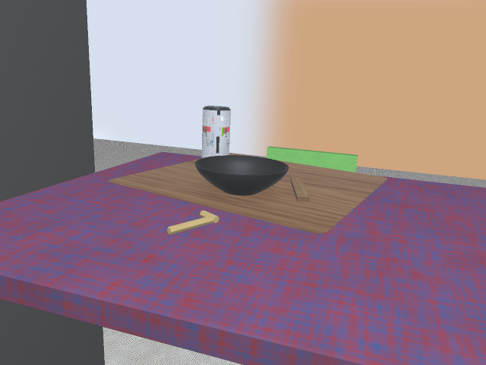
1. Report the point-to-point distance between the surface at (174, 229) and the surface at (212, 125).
approximately 29.5 centimetres
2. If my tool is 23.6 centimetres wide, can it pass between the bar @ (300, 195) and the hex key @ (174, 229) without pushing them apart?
no
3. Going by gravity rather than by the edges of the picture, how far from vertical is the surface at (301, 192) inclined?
approximately 89 deg
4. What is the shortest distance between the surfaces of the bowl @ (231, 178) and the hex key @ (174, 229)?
approximately 7.6 centimetres
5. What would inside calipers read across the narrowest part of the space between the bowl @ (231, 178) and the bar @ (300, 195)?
approximately 3.1 centimetres
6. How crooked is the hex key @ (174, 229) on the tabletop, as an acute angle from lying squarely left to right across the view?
approximately 44 deg
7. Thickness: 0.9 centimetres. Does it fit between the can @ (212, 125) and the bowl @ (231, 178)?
no
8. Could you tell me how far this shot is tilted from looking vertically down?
approximately 75 deg
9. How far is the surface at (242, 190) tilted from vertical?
approximately 54 deg
